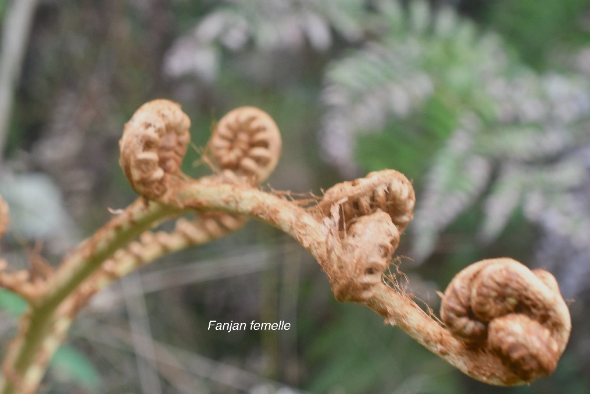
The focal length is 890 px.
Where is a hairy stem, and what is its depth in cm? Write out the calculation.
Location: (381, 293)
Edge pixels: (185, 186), (523, 382)
Apparent size = √((523 − 185)² + (382 − 186)²) = 391 px
Physical size ≈ 9.0 cm
Distance from the camera = focal length × physical size / apparent size = 890 × 9.0 / 391 = 20.5 cm
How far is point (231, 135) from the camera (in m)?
0.24
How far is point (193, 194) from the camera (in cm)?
22.5
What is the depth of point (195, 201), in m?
0.23
